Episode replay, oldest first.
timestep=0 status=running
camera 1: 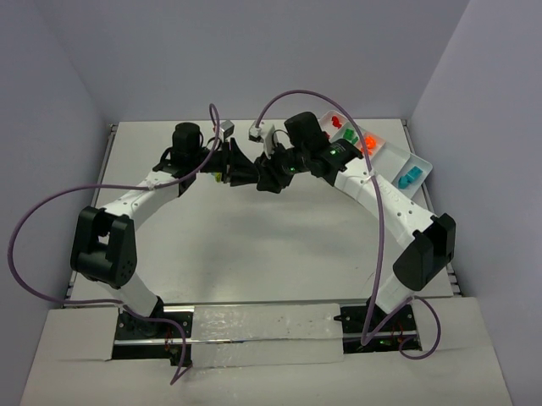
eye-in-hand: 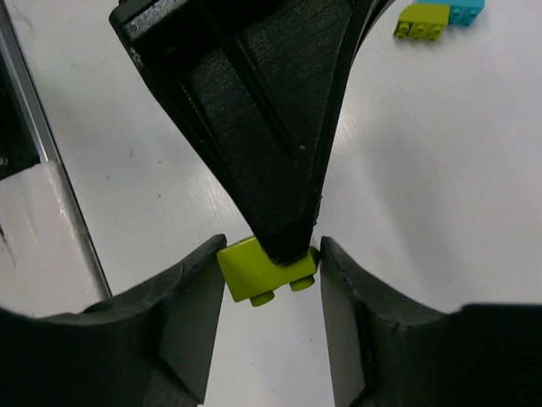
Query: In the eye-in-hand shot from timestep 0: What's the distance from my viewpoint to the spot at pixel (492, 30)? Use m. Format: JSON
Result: {"value_m": 0.355}
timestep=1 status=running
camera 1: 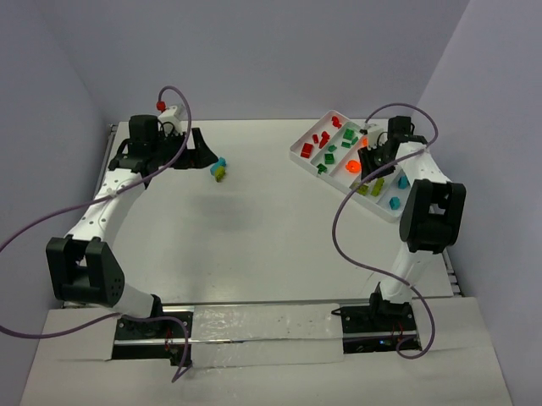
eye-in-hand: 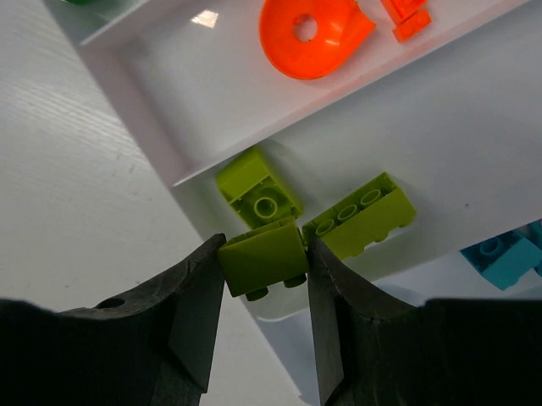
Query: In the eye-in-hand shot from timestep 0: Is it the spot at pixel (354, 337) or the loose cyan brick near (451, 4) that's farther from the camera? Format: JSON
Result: {"value": "loose cyan brick near (451, 4)"}
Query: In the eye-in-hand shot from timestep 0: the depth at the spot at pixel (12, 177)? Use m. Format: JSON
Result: {"value_m": 0.434}
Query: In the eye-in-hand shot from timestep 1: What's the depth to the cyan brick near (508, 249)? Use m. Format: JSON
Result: {"value_m": 0.187}
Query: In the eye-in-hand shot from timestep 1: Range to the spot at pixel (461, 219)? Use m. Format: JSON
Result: {"value_m": 0.201}
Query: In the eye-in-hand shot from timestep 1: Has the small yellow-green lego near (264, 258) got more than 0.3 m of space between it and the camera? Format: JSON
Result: {"value": false}
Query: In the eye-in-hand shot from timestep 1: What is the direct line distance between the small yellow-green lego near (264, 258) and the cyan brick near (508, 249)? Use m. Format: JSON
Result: {"value_m": 0.149}
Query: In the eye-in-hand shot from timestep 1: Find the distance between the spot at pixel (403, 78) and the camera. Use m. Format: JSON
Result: {"value_m": 0.183}
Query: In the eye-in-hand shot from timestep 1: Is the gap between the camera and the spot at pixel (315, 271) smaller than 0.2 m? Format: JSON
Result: {"value": true}
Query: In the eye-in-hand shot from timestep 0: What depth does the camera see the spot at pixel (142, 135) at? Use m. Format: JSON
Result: {"value_m": 0.414}
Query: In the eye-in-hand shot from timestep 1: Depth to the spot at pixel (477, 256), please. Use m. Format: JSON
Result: {"value_m": 0.207}
